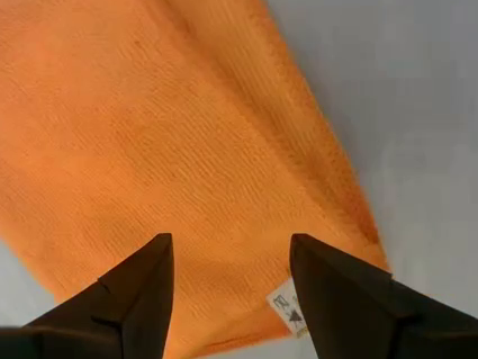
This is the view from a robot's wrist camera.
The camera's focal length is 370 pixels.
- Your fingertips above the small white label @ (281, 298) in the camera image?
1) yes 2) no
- 1
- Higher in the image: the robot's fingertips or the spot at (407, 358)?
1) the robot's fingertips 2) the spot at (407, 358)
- 1
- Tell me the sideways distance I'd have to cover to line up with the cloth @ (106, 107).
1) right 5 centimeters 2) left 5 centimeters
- 2
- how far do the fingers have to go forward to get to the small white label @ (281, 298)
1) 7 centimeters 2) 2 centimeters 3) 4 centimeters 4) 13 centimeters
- 3
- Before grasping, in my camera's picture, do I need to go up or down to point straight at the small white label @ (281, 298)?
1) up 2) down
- 2
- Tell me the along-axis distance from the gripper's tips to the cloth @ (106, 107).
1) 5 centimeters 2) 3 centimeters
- 1
